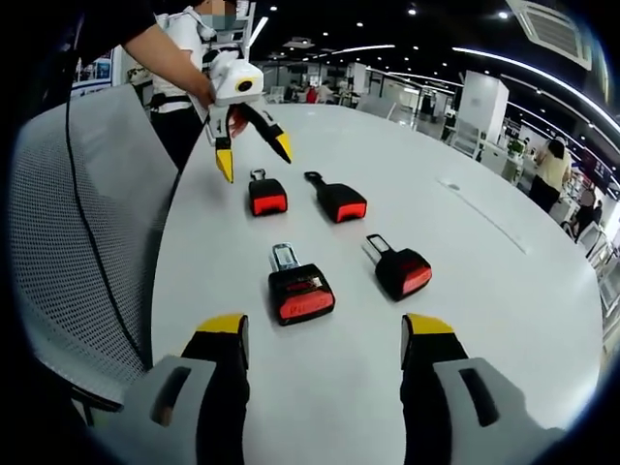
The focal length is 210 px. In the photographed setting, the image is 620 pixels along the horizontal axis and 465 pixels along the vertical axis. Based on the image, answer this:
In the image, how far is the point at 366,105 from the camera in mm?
1652

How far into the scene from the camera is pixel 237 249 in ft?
0.77

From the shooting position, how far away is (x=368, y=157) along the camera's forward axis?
0.55m

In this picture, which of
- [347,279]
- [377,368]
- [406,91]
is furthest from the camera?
[406,91]

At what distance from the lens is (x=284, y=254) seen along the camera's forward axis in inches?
9.12

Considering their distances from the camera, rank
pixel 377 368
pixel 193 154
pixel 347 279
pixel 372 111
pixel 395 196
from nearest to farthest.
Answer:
pixel 377 368 → pixel 347 279 → pixel 395 196 → pixel 193 154 → pixel 372 111

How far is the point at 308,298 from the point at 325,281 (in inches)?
0.90

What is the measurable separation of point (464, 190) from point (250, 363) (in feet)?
2.13

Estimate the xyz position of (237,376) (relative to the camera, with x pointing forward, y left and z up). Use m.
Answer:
(0.062, 0.032, -0.058)

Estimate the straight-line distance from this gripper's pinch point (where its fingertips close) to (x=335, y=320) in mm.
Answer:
57

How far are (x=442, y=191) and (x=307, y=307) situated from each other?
46.2cm

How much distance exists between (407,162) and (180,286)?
638 mm

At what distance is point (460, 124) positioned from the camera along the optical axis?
2.88m

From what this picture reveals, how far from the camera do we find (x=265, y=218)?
0.29 m

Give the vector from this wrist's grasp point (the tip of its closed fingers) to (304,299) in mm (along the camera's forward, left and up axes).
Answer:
(37, 14, 5)

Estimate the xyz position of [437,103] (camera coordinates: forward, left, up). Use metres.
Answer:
(4.560, -3.655, 3.886)

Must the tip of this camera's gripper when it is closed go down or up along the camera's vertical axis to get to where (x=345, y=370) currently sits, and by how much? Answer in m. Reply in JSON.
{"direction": "down", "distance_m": 0.052}

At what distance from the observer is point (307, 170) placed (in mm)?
436

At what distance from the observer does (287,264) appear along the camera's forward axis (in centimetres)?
21.9

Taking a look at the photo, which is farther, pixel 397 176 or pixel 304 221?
pixel 397 176

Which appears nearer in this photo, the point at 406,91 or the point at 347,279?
the point at 347,279

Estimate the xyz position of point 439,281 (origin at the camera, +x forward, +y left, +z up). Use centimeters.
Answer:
(22.0, -15.3, -6.3)

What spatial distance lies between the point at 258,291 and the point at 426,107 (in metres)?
6.87

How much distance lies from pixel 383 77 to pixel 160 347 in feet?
24.31

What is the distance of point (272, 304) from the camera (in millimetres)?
184

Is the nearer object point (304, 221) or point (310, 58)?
point (304, 221)

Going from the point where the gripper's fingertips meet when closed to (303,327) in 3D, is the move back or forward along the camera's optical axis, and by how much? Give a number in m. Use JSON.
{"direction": "forward", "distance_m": 0.042}
